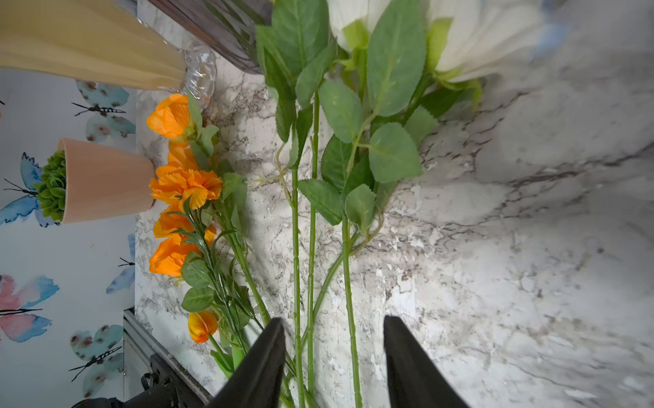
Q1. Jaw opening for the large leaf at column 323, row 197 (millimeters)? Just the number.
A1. 22

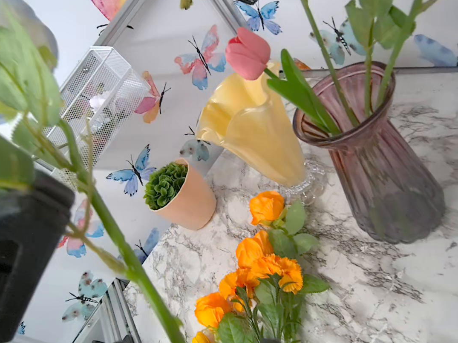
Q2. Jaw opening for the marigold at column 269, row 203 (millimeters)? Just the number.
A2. 61

